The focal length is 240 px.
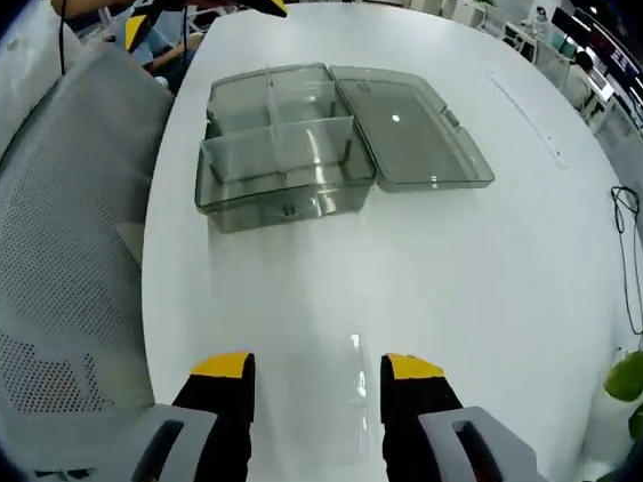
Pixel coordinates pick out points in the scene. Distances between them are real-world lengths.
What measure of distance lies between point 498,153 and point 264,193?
0.274m

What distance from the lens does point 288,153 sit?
7.01 inches

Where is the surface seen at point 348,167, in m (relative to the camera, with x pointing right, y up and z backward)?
(0.022, 0.059, -0.188)

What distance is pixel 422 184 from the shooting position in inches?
6.00

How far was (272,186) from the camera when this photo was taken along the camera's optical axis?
18.8 cm

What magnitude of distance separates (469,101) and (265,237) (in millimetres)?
341

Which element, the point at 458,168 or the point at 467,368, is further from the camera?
the point at 458,168

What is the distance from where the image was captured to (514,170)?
0.213 metres

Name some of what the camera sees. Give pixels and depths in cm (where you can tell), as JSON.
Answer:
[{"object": "box", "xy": [283, 163], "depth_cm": 19.0}, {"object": "grey mesh chair", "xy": [54, 255]}]

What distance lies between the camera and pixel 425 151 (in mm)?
182

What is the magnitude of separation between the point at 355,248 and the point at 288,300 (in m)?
0.060

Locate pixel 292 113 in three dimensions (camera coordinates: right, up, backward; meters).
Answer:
(-0.028, 0.129, -0.220)

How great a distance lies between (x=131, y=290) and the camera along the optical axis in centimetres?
15.8

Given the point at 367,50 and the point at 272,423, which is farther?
the point at 367,50

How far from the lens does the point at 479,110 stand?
254 mm

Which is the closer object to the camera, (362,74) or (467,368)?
(467,368)

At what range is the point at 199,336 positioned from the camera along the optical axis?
5.68 inches

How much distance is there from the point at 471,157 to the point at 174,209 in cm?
26.8
